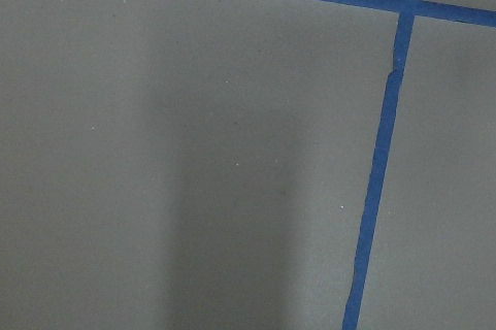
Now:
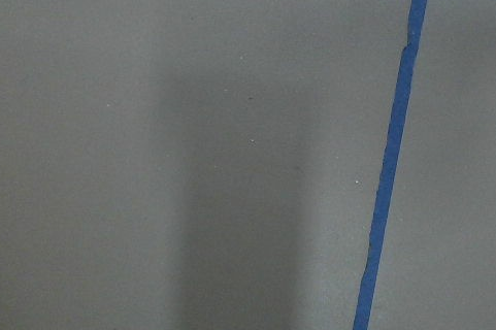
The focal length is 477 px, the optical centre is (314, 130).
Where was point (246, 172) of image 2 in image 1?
[232, 196]
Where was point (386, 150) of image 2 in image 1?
[371, 175]
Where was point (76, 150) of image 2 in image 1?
[61, 172]
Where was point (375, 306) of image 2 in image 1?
out of view
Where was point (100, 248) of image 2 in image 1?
[85, 270]
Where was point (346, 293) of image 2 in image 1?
[331, 317]
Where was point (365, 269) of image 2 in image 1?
[350, 293]
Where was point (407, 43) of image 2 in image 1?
[392, 69]
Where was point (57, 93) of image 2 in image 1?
[41, 115]
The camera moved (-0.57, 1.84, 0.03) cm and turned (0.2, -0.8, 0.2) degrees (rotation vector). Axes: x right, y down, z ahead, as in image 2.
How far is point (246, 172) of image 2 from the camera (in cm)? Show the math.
Match in image 1: (232, 196)
Lens distortion: small
Without the rotation = (232, 196) rotated by (-0.2, 0.8, -0.2) degrees = (239, 198)
Shift in y = 198 − 172 = 26 px
Pixels from centre = 198 − 130 = 68 px
Depth = (focal length × move down − pixels from centre × move ahead) / shift = (477 × 1.84 − 68 × 0.03) / 26 = (877.68 − 2.04) / 26 = 875.64 / 26 = 33.7 cm
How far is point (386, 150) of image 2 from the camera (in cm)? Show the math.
Match in image 1: (371, 175)
Lens distortion: small
Without the rotation = (371, 175) rotated by (-0.2, 0.8, -0.2) degrees = (378, 177)
Shift in y = 177 − 150 = 27 px
Pixels from centre = 177 − 130 = 47 px
Depth = (focal length × move down − pixels from centre × move ahead) / shift = (477 × 1.84 − 47 × 0.03) / 27 = (877.68 − 1.41) / 27 = 876.27 / 27 = 32.5 cm
